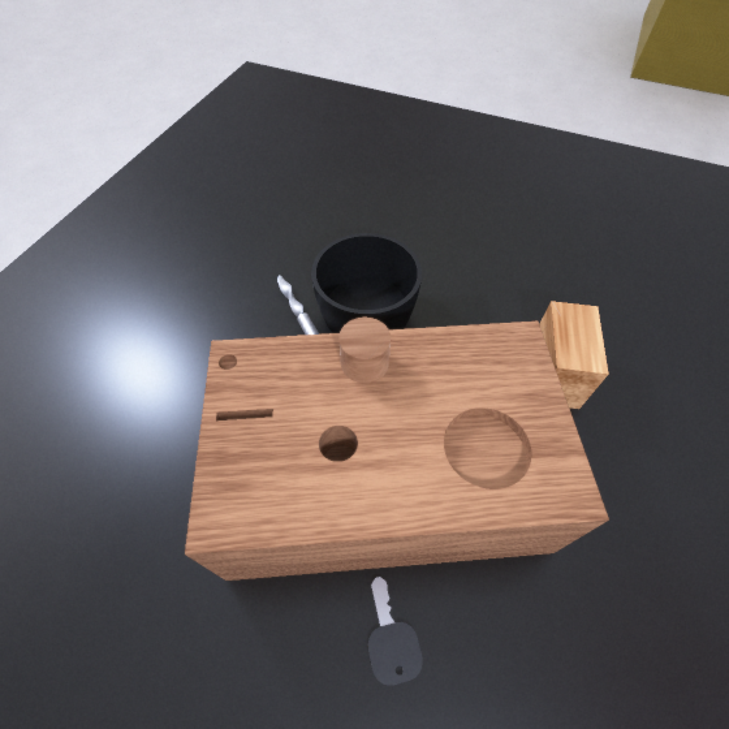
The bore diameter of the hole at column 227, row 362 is 10 mm.
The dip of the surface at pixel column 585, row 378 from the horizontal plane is 89°.
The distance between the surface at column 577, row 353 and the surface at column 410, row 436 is 136 mm.
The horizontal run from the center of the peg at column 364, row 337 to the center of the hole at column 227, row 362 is 76 mm.
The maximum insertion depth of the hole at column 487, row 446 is 9 mm.
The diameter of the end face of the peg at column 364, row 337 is 27 mm.
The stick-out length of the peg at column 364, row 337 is 23 mm.
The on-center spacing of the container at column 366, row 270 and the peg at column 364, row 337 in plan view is 98 mm.
